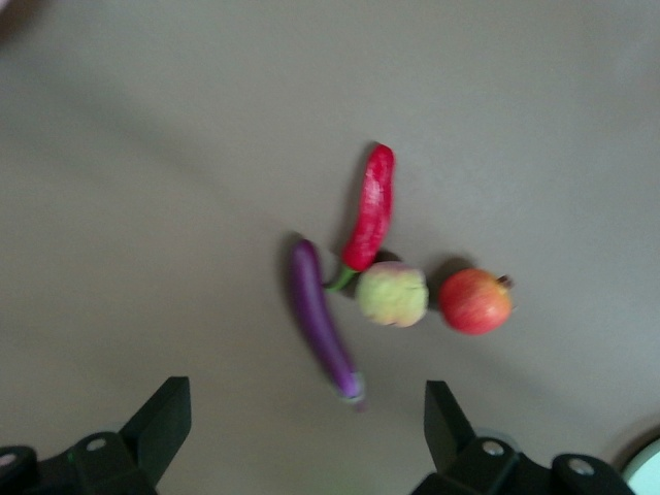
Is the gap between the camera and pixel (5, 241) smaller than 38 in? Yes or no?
Yes
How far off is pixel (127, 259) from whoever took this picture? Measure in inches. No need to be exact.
17 in
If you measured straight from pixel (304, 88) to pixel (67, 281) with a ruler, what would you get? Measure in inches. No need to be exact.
13 in
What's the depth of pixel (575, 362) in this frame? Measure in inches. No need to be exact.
22 in
